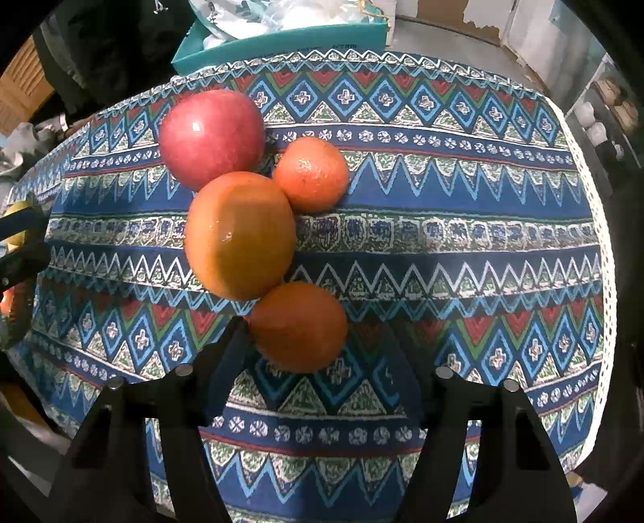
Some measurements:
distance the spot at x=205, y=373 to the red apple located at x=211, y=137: 4 inches
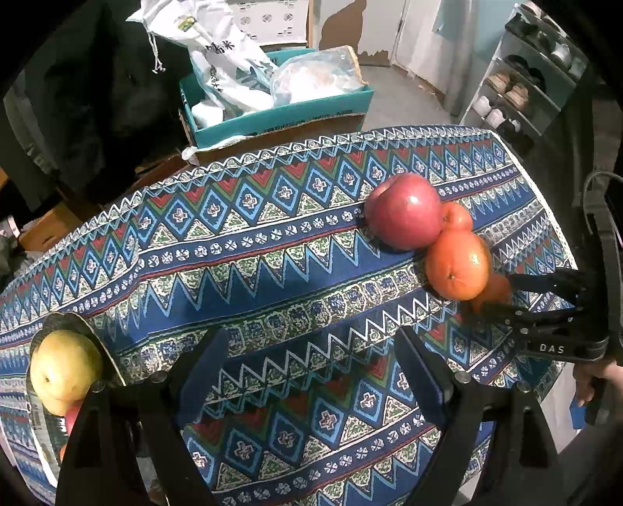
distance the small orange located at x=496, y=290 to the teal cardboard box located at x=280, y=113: 15 inches
